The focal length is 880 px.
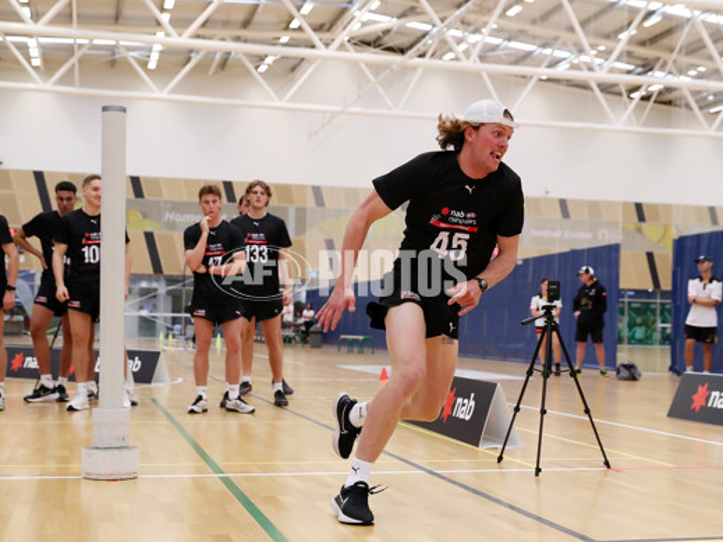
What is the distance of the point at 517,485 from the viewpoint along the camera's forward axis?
429 centimetres

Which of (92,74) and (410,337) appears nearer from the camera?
(410,337)

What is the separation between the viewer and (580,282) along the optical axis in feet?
54.7

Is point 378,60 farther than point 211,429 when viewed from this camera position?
Yes

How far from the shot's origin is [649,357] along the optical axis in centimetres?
2199

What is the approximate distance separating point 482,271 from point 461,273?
14 centimetres

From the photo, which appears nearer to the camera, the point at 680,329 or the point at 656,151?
the point at 680,329

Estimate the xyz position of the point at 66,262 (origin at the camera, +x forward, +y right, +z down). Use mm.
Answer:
(7413, -2516, -71)

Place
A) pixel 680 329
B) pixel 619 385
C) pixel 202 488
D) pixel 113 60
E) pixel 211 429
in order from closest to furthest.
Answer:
pixel 202 488, pixel 211 429, pixel 619 385, pixel 680 329, pixel 113 60

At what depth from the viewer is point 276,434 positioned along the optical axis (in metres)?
5.93

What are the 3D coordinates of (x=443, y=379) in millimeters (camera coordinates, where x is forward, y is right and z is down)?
(3676, 344, 455)

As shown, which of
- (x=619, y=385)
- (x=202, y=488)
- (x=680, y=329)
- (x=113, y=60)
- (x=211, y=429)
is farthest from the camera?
(x=113, y=60)

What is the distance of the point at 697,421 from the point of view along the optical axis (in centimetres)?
756

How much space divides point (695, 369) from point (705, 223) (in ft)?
34.2

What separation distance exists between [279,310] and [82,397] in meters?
1.87

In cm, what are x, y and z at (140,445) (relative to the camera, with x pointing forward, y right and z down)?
(525, -134, 105)

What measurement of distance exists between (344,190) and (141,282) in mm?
6836

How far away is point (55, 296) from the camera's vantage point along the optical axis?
7263 mm

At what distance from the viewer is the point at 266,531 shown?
3190 mm

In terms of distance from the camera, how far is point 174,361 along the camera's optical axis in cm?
1497

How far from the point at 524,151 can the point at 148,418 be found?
21474 millimetres

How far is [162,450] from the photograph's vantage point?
505cm

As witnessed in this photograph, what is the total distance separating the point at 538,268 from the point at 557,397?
8.95 metres
